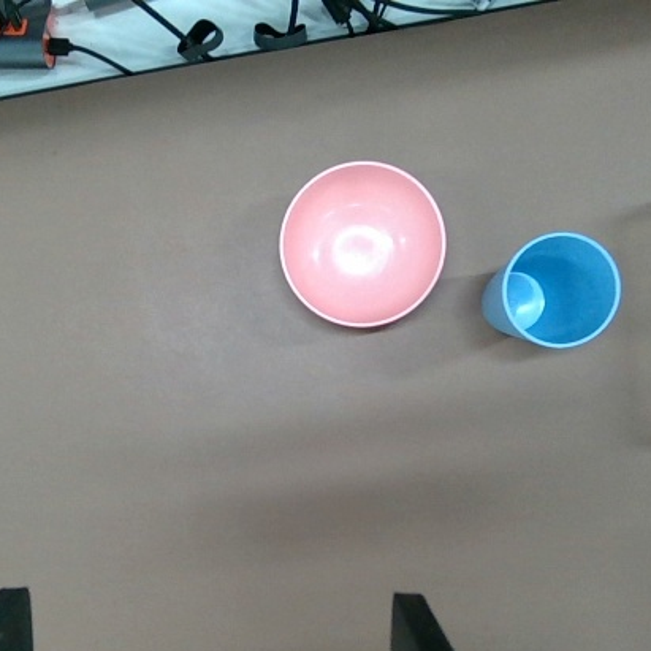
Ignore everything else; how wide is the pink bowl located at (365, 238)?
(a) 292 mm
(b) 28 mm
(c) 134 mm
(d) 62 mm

c

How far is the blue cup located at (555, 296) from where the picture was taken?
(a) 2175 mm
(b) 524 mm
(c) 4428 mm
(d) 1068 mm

b

